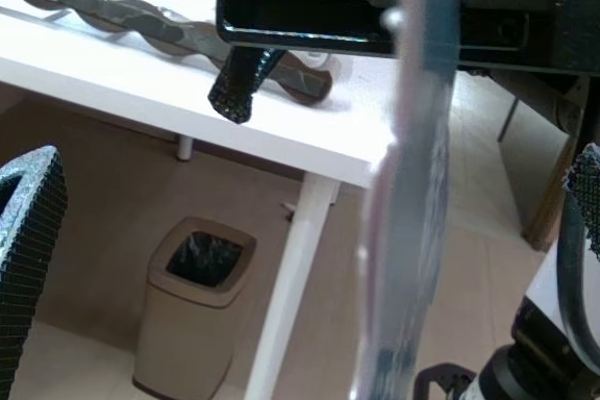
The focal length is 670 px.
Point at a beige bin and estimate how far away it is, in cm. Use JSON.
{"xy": [200, 268], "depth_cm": 126.1}
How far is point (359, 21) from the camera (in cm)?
14.4
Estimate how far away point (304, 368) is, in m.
1.439
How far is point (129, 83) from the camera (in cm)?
76.0
